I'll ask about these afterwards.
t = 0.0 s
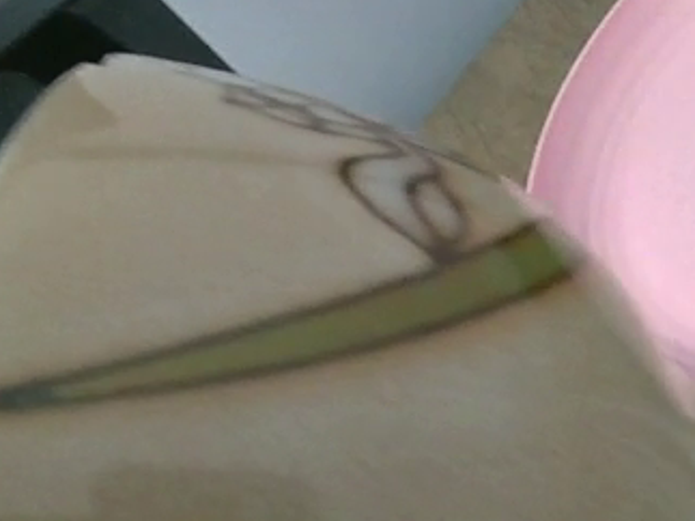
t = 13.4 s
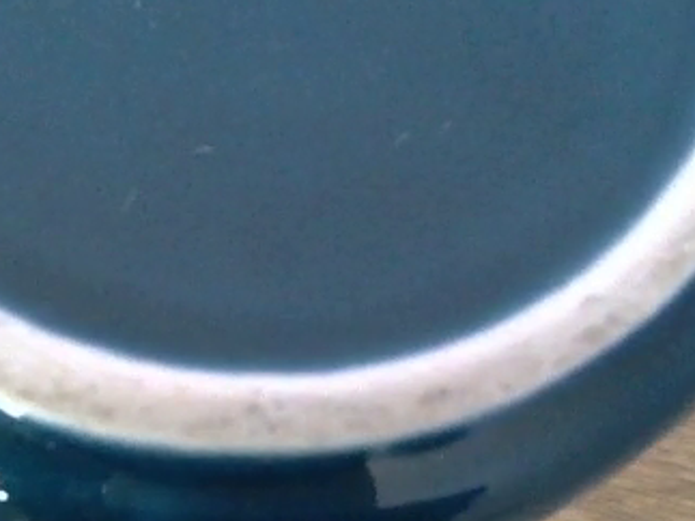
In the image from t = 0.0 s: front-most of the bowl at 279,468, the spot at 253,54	the bowl at 279,468
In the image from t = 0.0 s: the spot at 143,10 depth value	137 mm
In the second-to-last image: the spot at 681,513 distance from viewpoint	64 mm
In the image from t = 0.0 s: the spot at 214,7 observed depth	598 mm
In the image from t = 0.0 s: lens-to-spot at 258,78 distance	634 mm
